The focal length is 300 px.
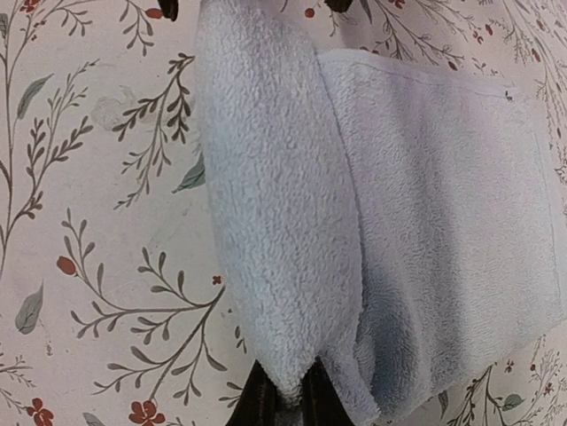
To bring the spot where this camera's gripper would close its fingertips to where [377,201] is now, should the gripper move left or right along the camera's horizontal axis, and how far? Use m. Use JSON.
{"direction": "right", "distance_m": 0.041}

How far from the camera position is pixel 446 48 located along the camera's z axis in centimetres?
16.2

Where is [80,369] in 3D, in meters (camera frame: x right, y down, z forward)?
(-0.094, 0.073, 0.104)

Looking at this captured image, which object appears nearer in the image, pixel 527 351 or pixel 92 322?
pixel 92 322

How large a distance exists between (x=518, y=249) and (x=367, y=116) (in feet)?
0.426

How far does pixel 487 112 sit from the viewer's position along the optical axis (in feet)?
0.532

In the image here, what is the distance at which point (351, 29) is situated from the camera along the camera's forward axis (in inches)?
5.79

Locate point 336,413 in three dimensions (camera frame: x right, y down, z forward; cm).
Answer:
(1.2, 4.7, 5.9)

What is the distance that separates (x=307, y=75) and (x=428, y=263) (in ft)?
0.341

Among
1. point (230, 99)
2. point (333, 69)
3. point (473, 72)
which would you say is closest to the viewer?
point (230, 99)

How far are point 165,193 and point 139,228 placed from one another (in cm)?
1.9

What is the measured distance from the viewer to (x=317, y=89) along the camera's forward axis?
0.344ft

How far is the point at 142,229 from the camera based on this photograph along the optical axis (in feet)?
0.383

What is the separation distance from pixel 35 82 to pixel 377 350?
217 mm

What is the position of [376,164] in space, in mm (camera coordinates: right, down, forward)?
(42, -21, 134)

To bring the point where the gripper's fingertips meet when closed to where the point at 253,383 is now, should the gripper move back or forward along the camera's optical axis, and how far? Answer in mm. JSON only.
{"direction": "back", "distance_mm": 21}

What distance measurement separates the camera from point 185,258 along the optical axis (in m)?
0.119

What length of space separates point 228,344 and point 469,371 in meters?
0.137

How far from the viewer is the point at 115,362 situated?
0.108 m

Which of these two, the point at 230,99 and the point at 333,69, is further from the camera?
the point at 333,69

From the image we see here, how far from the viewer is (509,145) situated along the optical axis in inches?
6.35

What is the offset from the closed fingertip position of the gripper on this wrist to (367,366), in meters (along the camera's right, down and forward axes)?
(0.035, 0.017, 0.026)

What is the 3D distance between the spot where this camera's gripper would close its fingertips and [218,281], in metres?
0.046

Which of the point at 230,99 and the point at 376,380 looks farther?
the point at 376,380

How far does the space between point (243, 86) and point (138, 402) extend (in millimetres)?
138

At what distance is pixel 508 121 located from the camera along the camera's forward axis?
0.166 m

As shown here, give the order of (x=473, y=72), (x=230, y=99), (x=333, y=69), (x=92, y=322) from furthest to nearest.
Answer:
1. (x=473, y=72)
2. (x=333, y=69)
3. (x=92, y=322)
4. (x=230, y=99)
